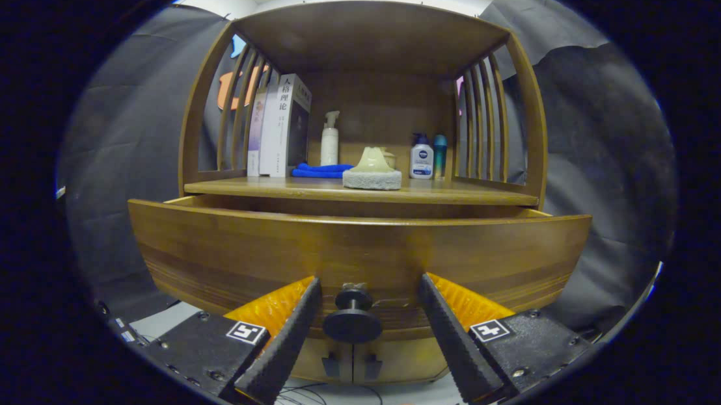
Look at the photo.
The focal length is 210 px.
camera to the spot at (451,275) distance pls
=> 5.8 in
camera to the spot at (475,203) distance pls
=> 8.9 in
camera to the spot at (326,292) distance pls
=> 5.9 in
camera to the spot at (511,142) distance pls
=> 29.3 in
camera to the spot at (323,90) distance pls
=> 21.1 in
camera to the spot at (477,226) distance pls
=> 5.4 in
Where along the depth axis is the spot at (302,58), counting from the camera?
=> 17.1 in
